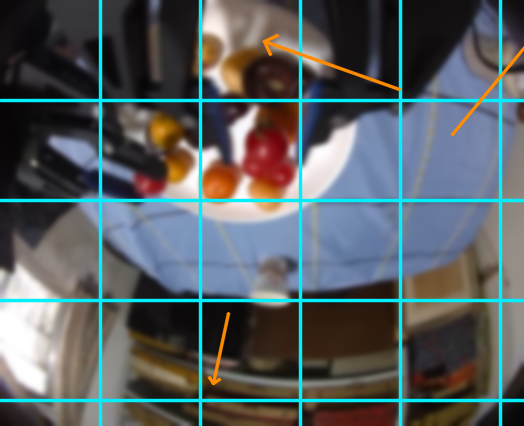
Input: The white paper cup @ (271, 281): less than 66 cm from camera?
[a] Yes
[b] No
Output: [a]
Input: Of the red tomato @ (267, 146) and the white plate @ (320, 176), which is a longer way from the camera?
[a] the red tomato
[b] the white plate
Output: [b]
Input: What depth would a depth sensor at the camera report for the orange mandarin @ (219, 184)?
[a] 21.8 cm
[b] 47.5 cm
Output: [a]
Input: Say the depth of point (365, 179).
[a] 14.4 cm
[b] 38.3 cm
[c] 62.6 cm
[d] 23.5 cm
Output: [d]
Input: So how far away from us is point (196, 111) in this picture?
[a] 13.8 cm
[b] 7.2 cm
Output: [b]
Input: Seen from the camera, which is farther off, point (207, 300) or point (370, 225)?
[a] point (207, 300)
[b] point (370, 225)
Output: [a]
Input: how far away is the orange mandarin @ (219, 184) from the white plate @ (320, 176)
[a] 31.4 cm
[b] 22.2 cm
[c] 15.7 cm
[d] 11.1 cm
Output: [d]
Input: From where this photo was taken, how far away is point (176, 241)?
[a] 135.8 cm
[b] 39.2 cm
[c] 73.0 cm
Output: [b]
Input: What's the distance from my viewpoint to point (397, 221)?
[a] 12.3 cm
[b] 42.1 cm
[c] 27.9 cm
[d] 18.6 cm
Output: [c]
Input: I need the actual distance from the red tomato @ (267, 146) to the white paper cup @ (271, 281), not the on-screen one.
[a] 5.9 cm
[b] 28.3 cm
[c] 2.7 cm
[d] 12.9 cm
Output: [b]
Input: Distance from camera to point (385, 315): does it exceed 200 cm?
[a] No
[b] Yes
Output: [a]
